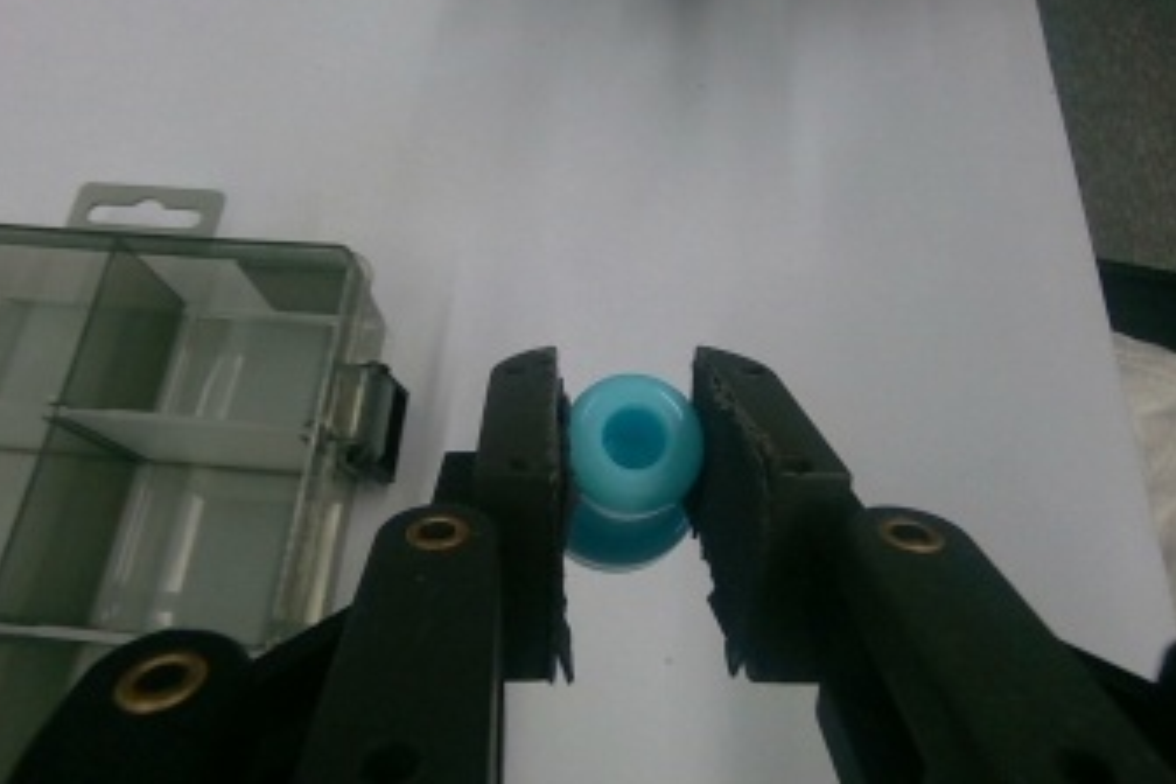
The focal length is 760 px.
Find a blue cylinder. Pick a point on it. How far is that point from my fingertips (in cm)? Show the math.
Where the fingertips would meet: at (625, 414), depth ~ 11.4 cm
Blue cylinder: at (635, 425), depth ~ 9.9 cm
Ahead = object depth - fingertip depth = 9.9 - 11.4 = -1.5 cm
Right of the fingertips ~ 0.0 cm
Down from the fingertips ~ 0.0 cm
Distance = sqrt(ahead**2 + right**2 + down**2) = sqrt((-1.5)**2 + 0.0**2 + 0.0**2) = 1.5 cm
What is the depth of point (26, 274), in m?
0.22
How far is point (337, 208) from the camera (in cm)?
24.9
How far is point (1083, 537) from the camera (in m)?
0.20
